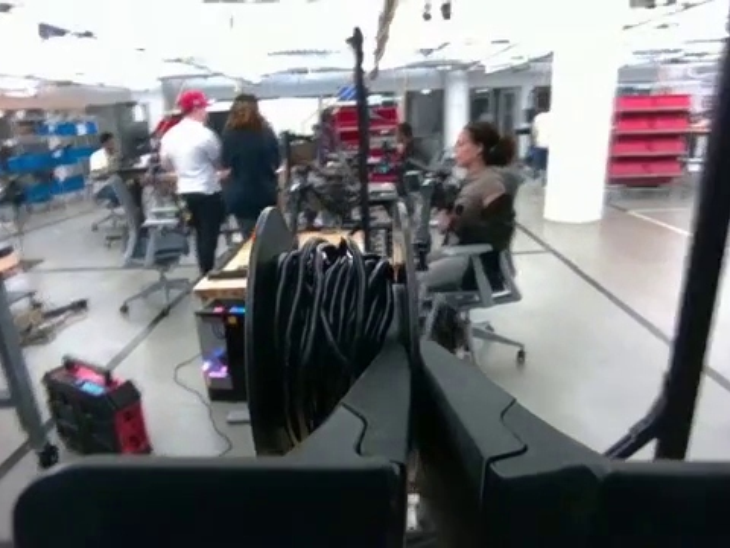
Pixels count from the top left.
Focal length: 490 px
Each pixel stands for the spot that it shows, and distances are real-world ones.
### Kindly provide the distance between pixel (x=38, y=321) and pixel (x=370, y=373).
about 13.8 feet

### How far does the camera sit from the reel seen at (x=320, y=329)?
about 0.4 feet

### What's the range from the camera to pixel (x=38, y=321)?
about 11.7 feet

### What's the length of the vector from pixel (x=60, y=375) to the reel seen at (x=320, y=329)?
about 8.3 feet

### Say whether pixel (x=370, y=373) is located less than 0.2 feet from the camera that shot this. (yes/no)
no

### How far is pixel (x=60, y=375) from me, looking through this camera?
about 7.2 feet

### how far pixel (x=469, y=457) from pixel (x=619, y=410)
about 9.3 feet

